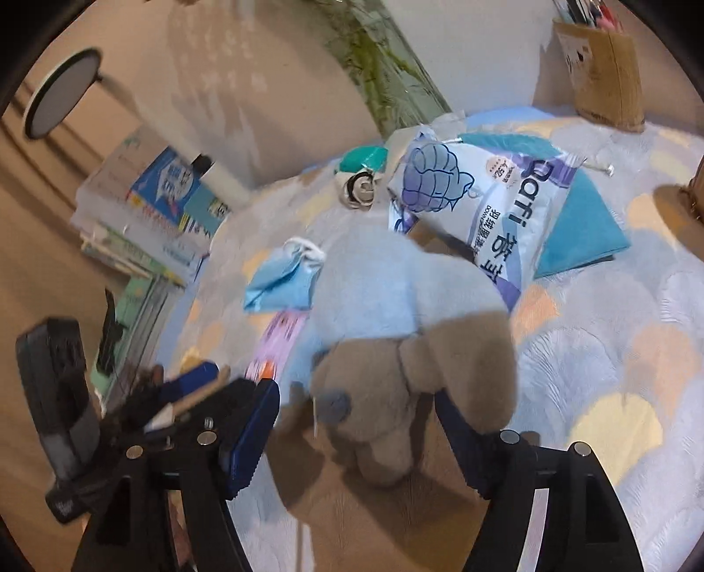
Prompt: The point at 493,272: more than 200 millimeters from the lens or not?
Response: No.

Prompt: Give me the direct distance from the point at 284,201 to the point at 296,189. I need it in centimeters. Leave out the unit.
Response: 2.4

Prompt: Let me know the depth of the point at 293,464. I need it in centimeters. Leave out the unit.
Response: 15.3

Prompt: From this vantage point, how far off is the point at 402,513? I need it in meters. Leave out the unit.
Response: 0.107

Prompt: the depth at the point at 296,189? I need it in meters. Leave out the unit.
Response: 0.349

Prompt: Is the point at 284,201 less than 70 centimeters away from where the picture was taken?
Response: Yes.

